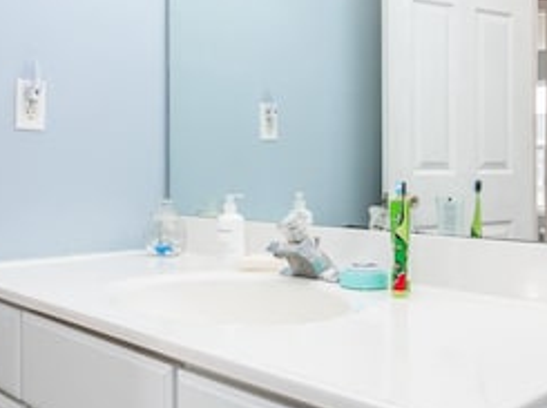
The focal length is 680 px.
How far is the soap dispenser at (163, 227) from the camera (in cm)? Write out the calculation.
Edge pixels: (169, 199), (164, 257)
True span ~ 15.1 cm
Span in the image = sqrt((169 - 164)**2 + (257 - 199)**2) = 58 px
Distance = focal length * true span / span in the image = 680 * 15.1 / 58 = 177.0 cm
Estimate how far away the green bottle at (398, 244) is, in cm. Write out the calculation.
Edge pixels: (400, 180), (400, 294)
True span ~ 20.6 cm
Span in the image = 294 - 180 = 114 px
Distance = focal length * true span / span in the image = 680 * 20.6 / 114 = 122.9 cm
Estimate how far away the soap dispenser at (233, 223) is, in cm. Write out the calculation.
Edge pixels: (230, 193), (231, 260)
True span ~ 16.3 cm
Span in the image = sqrt((231 - 230)**2 + (260 - 193)**2) = 67 px
Distance = focal length * true span / span in the image = 680 * 16.3 / 67 = 165.4 cm
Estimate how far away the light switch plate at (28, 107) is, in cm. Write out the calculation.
Edge pixels: (30, 78), (30, 131)
True span ~ 12.2 cm
Span in the image = 131 - 78 = 53 px
Distance = focal length * true span / span in the image = 680 * 12.2 / 53 = 156.5 cm
